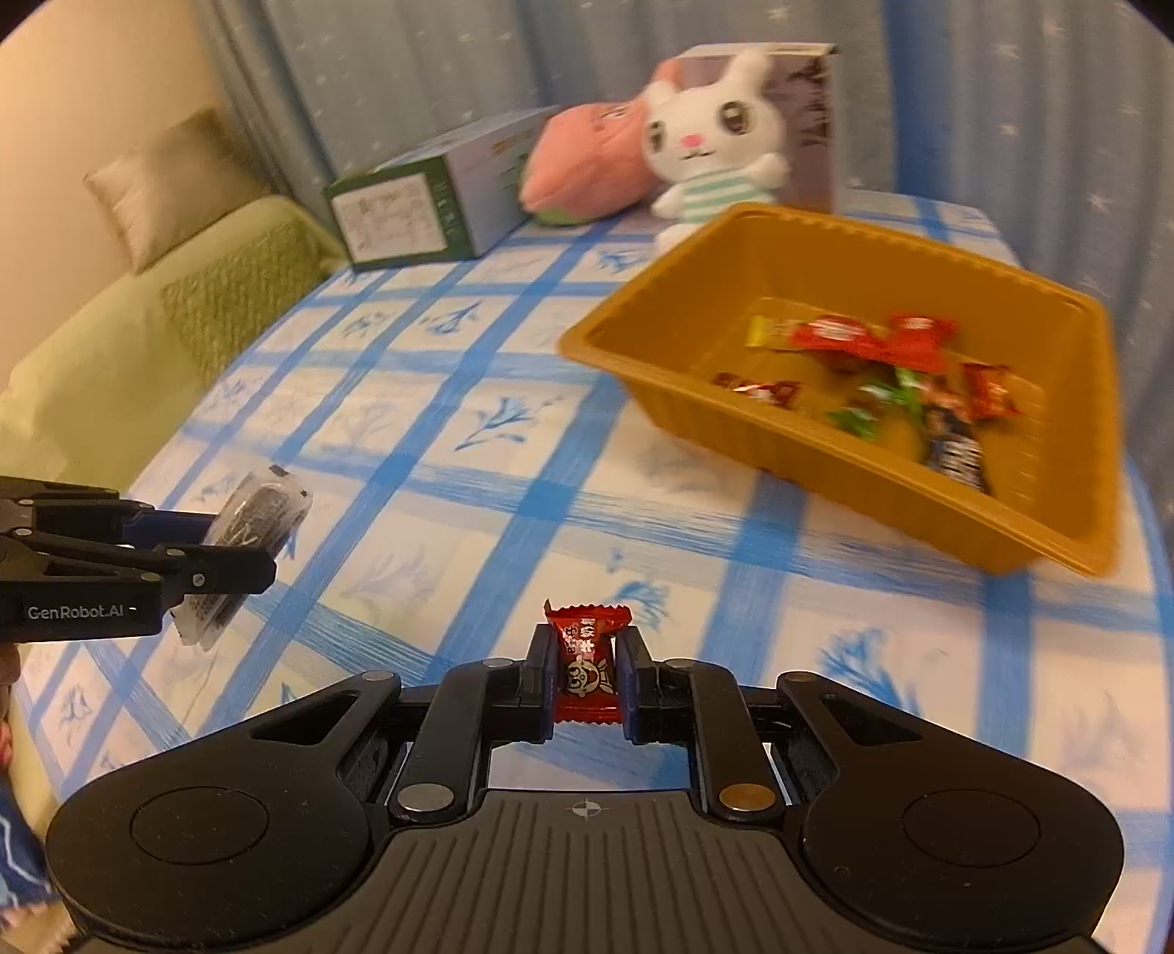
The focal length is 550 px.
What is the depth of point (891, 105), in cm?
43.7
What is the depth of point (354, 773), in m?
0.065
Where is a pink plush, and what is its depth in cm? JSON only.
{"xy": [588, 170], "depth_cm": 47.4}
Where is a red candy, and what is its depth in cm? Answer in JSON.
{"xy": [585, 630], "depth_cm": 13.7}
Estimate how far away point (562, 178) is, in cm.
46.7
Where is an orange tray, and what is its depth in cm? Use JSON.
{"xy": [674, 326], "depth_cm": 31.6}
